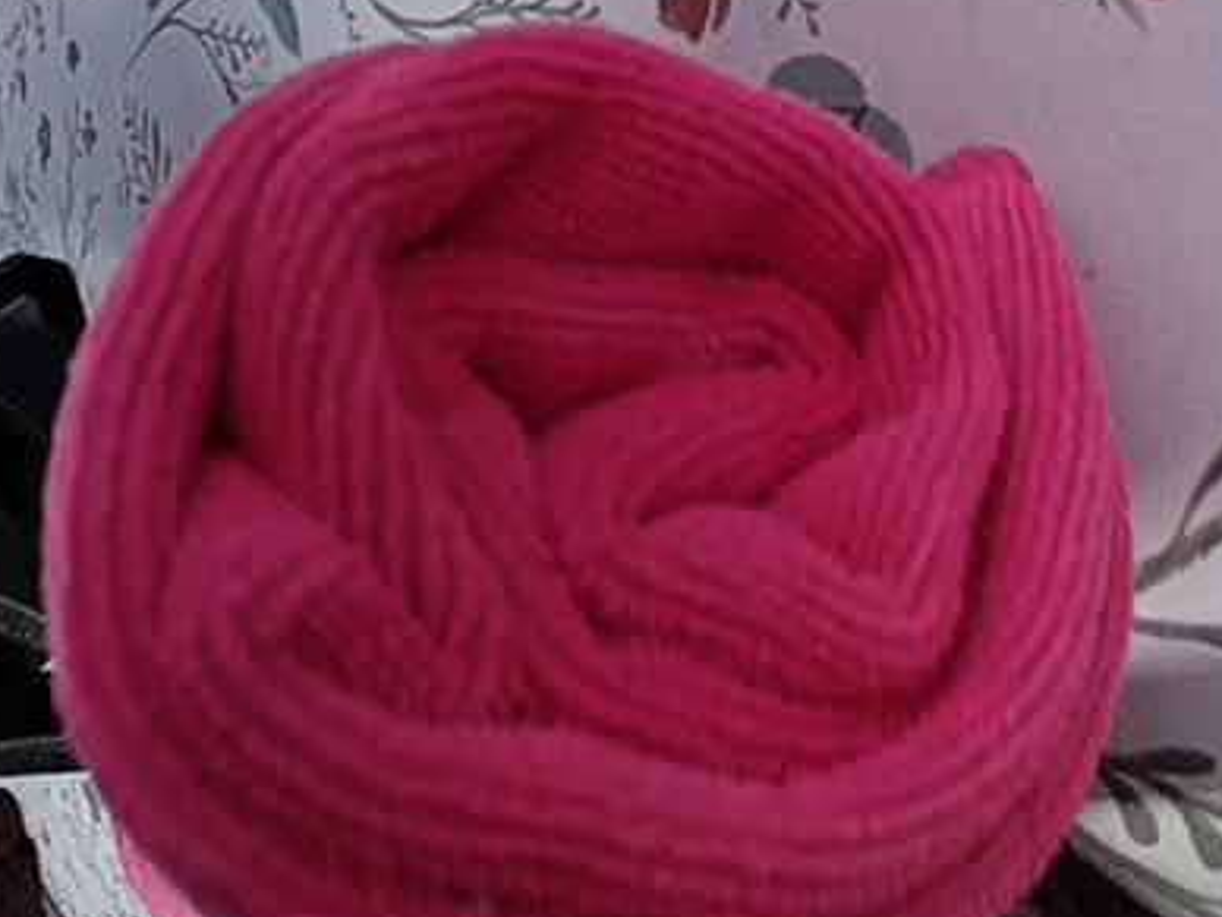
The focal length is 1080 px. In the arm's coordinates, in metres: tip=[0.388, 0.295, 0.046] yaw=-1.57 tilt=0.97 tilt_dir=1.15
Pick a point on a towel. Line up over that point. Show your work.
Towel: pixel (590, 546)
Where the gripper would land: (738, 722)
Error right in the picture ≈ 0.029 m (measured parallel to the ground, though from here the point appears left of the landing spot)
Error up in the picture ≈ 0.042 m
Picture right, in the arm's axes = (cos(yaw), sin(yaw)) = (cos(-1.57), sin(-1.57)) = (0.001, -1.000)
Picture up, in the arm's axes = (-sin(yaw), cos(yaw)) = (1.000, 0.001)
Move = error right * picture right + error up * picture up = 0.029 * (0.001, -1.000) + 0.042 * (1.000, 0.001) = (0.042, -0.029) m
Goal = tip + move = (0.388, 0.295) + (0.042, -0.029) = (0.430, 0.266) m
Length of the move = sqrt(0.042^2 + (-0.029)^2) = 0.051 m
Lined up before the move (within 0.02 m)? 0.051 >= 0.02, so no
